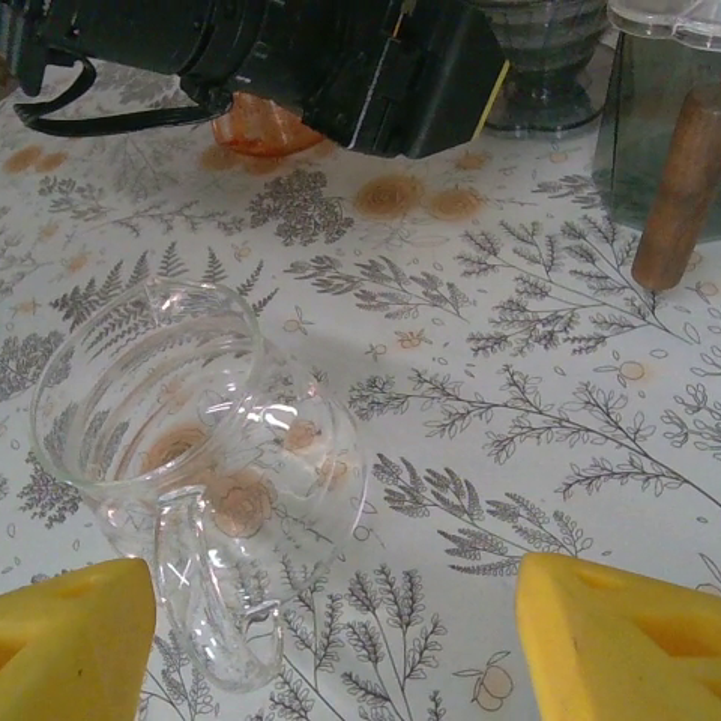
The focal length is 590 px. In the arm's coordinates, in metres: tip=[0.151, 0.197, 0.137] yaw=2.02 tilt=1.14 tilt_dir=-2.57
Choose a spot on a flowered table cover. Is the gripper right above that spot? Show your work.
Flowered table cover: pixel (544, 406)
Where the gripper would land: (442, 708)
Gap right in the picture ≈ 0.058 m
Gap up in the picture ≈ 0.105 m
Picture right, in the arm's axes = (cos(yaw), sin(yaw)) = (cos(2.02), sin(2.02)) = (-0.434, 0.901)
Picture up, in the arm's axes = (-sin(yaw), cos(yaw)) = (-0.901, -0.434)
Move = gap right × picture right + gap up × picture up = 0.058 × (-0.434, 0.901) + 0.105 × (-0.901, -0.434) = (-0.120, 0.007) m
New position = tip + move = (0.151, 0.197) + (-0.120, 0.007) = (0.031, 0.204) m
Length of the move = √((-0.120)² + 0.007²) = 0.120 m
Lined up (within 0.02 m)? 0.120 ≥ 0.02, so no
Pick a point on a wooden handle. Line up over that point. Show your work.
Wooden handle: pixel (715, 108)
Where the gripper would land: (442, 708)
Gap right in the picture ≈ 0.121 m
Gap up in the picture ≈ 0.146 m
Picture right, in the arm's axes = (cos(yaw), sin(yaw)) = (cos(2.02), sin(2.02)) = (-0.434, 0.901)
Picture up, in the arm's axes = (-sin(yaw), cos(yaw)) = (-0.901, -0.434)
Move = gap right × picture right + gap up × picture up = 0.121 × (-0.434, 0.901) + 0.146 × (-0.901, -0.434) = (-0.184, 0.046) m
New position = tip + move = (0.151, 0.197) + (-0.184, 0.046) = (-0.033, 0.243) m
Length of the move = √((-0.184)² + 0.046²) = 0.190 m
Lined up already (within 0.02 m)? 0.190 ≥ 0.02, so no
